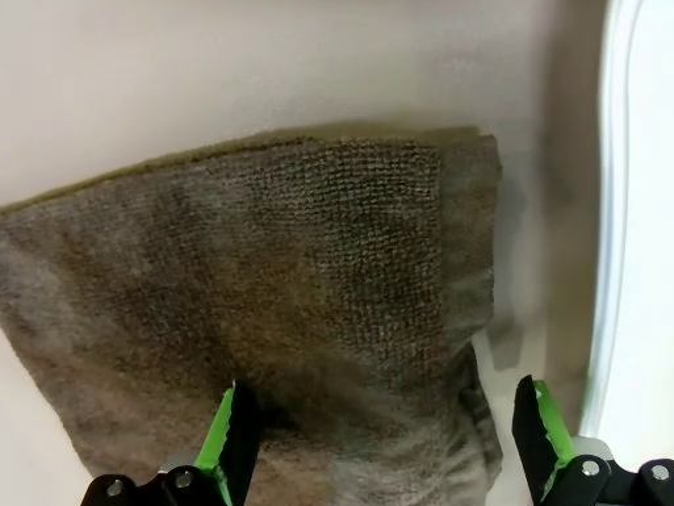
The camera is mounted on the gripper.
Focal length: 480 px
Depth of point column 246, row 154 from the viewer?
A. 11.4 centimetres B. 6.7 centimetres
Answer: A
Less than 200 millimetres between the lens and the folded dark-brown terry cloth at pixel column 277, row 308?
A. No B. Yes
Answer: B
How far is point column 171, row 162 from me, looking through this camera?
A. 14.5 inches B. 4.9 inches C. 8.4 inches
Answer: B
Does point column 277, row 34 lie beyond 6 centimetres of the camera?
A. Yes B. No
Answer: A
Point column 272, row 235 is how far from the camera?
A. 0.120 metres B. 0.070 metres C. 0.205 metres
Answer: A
